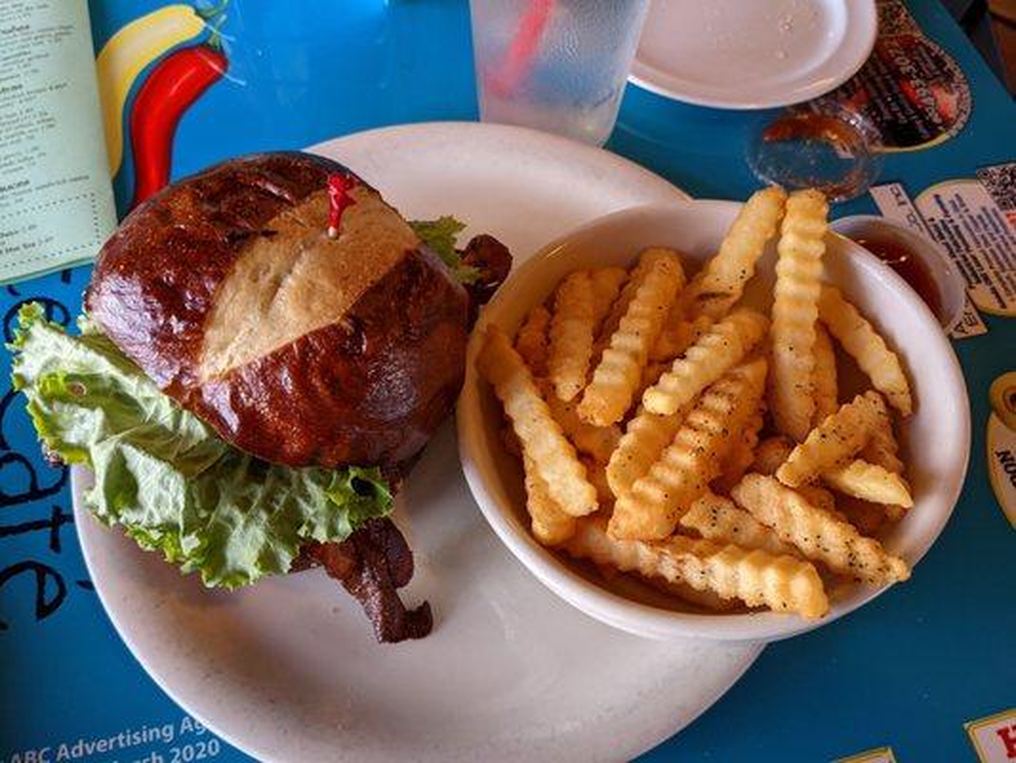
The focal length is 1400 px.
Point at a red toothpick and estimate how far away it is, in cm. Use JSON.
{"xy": [338, 201], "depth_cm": 41.7}
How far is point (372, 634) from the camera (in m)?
0.460
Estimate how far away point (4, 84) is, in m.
0.595
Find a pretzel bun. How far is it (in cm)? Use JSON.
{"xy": [284, 313], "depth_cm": 41.0}
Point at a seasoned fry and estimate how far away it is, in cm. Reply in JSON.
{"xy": [710, 567], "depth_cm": 40.0}
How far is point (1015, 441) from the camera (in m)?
0.520
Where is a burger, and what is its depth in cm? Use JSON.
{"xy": [264, 374], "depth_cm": 41.0}
